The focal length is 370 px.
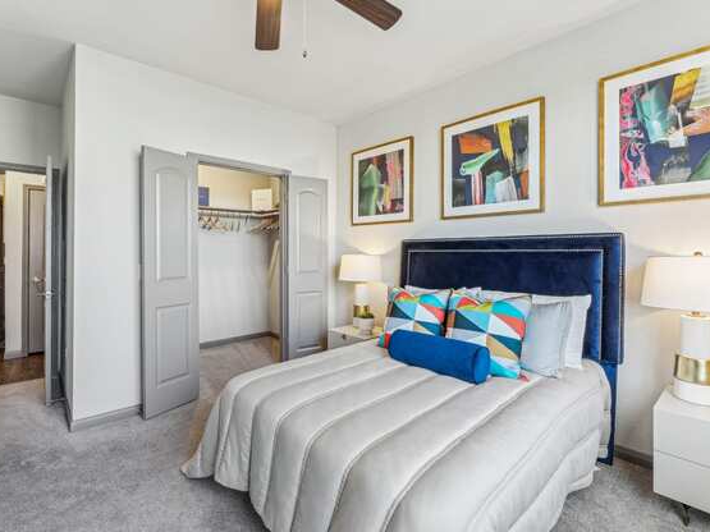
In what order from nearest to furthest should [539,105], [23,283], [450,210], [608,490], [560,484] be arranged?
[560,484] < [608,490] < [539,105] < [450,210] < [23,283]

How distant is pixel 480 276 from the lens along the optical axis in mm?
2840

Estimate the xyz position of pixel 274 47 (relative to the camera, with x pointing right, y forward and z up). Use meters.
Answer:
(-0.45, 2.04, 1.21)

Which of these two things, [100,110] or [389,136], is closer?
[100,110]

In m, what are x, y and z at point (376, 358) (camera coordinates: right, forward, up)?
(0.13, 2.26, -0.56)

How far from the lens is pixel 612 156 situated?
2366 mm

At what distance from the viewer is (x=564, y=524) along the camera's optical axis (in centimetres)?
175

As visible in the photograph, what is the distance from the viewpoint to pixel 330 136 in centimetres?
425

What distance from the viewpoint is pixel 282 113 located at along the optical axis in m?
3.82

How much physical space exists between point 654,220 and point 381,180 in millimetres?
2224

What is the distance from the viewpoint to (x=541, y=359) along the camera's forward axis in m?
2.05

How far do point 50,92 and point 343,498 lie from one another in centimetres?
416

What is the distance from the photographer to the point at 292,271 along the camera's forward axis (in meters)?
3.84

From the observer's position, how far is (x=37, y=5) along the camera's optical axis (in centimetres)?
217

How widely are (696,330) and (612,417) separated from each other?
71 centimetres

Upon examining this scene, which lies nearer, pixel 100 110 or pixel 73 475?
pixel 73 475

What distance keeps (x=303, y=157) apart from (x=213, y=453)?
301 cm

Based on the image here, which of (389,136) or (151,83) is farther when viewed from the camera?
(389,136)

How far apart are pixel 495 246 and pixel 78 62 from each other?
130 inches

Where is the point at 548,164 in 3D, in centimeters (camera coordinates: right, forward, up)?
(134, 264, 71)

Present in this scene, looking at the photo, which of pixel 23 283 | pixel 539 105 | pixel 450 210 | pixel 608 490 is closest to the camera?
pixel 608 490

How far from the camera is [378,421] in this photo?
4.71 ft

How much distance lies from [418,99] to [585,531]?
10.7 ft
